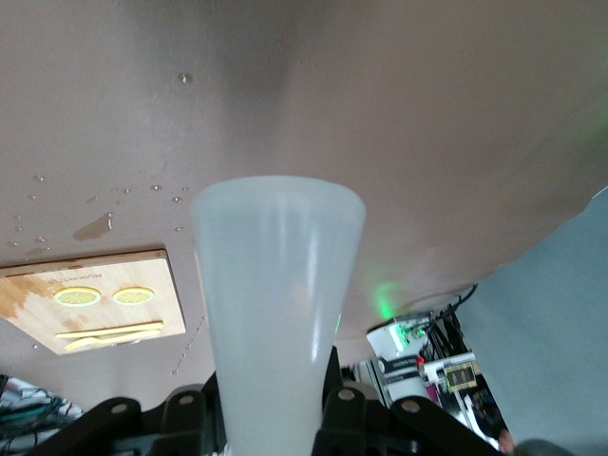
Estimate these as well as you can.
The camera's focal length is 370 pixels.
Tell me the distance between the camera and the point at (131, 65). I need it in centimeters.
28.1 cm
Distance of the point at (562, 379) from the lens? I need it in centimeters.
151.2 cm
What's the camera's distance to the point at (211, 206)? I need it in centimeters.
13.0 cm
How much distance separates the camera from the point at (298, 100)? I need it in centimeters.
34.9 cm
Straight-line distance, the point at (410, 329) to the point at (131, 65)? I need it in centimeters.
112.8 cm
